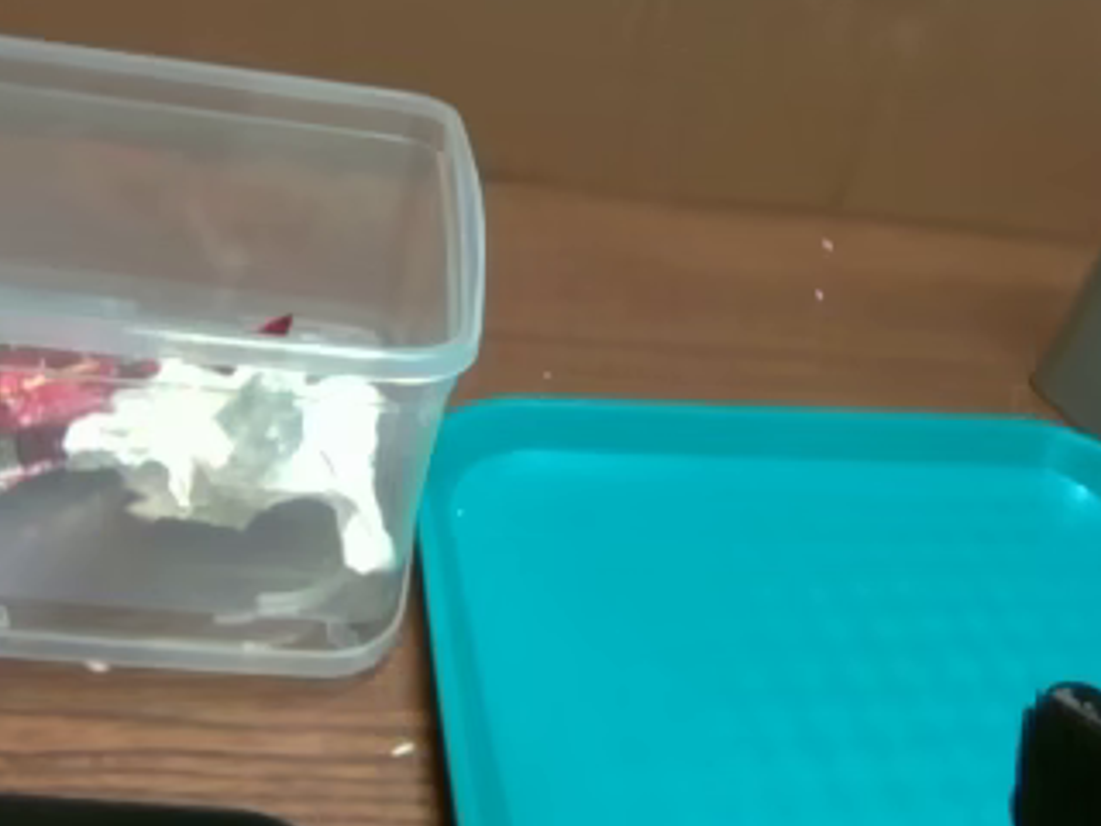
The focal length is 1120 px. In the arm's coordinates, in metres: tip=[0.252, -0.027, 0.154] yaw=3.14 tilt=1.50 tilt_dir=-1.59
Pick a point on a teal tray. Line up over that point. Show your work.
Teal tray: at (765, 600)
Going straight down, the gripper lands: below the image
Gap right in the image: about 0.121 m
Gap up in the image: about 0.205 m
Image right, in the arm's axes = (cos(yaw), sin(yaw)) = (cos(3.14), sin(3.14)) = (-1.000, 0.002)
Image up, in the arm's axes = (-sin(yaw), cos(yaw)) = (-0.002, -1.000)
Move = gap right * image right + gap up * image up = 0.121 * (-1.000, 0.002) + 0.205 * (-0.002, -1.000) = (-0.121, -0.205) m
New position = tip + move = (0.252, -0.027) + (-0.121, -0.205) = (0.131, -0.232) m
Length of the move = sqrt((-0.121)^2 + (-0.205)^2) = 0.238 m
Lined up to begin with (within 0.02 m)? 0.238 >= 0.02, so no
